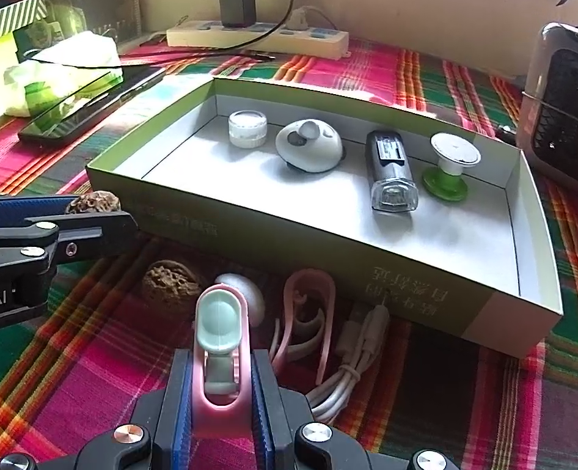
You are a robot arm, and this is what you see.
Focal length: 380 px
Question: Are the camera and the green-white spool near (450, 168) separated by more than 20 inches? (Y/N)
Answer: N

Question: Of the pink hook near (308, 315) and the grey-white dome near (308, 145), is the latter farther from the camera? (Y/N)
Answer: Y

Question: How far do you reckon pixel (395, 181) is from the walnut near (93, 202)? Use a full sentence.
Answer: Pixel (395, 181) and the walnut near (93, 202) sit about 6.2 inches from each other.

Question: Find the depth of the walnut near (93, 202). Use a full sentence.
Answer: The walnut near (93, 202) has a depth from the camera of 5.8 inches.

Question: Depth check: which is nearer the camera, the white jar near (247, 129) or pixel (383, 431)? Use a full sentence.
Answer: Weighing the white jar near (247, 129) against pixel (383, 431) for camera distance, the nearer is pixel (383, 431).

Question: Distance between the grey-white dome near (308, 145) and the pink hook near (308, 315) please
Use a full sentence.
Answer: Measured in 3D, the distance from the grey-white dome near (308, 145) to the pink hook near (308, 315) is 4.8 inches.

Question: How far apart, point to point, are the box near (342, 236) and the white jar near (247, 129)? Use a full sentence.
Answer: The vector from the box near (342, 236) to the white jar near (247, 129) has a length of 5.4 inches.

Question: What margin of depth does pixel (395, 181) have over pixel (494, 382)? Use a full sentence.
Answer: Along the depth axis, pixel (395, 181) lies beyond pixel (494, 382) by 2.5 inches.

